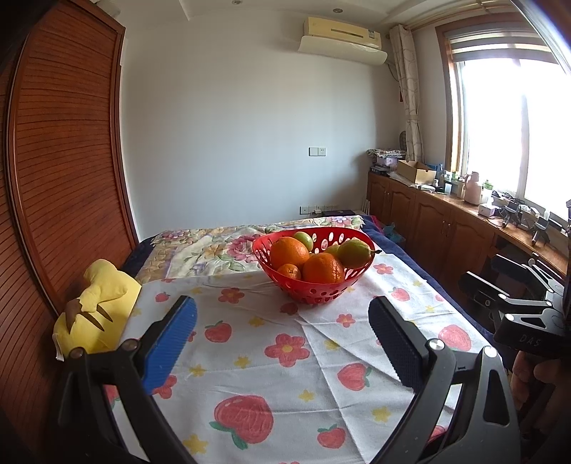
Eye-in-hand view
In the actual world, the spot at pixel [247, 335] is how far from the spot at pixel [345, 392]?
1) 9.2 centimeters 2) 18.8 centimeters
Answer: 2
Camera distance of the spot at pixel [230, 259]?
1) 108.2 centimeters 2) 71.3 centimeters 3) 47.0 centimeters
Answer: 1
distance from the spot at pixel [230, 259] to the spot at pixel [321, 344]?
1) 83.1 centimeters 2) 153.6 centimeters 3) 45.0 centimeters 4) 283.8 centimeters
Answer: 1
how far is it the spot at pixel [236, 144] to the spot at pixel [402, 200]
1) 711.0 centimeters 2) 156.5 centimeters 3) 333.6 centimeters
Answer: 2
Which has more distance from the camera: the spot at pixel [236, 144] or the spot at pixel [445, 327]?
1) the spot at pixel [445, 327] 2) the spot at pixel [236, 144]
Answer: 2
Please identify which of the spot at pixel [402, 200] and the spot at pixel [247, 335] is nearest the camera.
1) the spot at pixel [402, 200] 2) the spot at pixel [247, 335]
Answer: 2
closer to camera: the spot at pixel [345, 392] or the spot at pixel [321, 344]?
1) the spot at pixel [321, 344] 2) the spot at pixel [345, 392]
Answer: 2
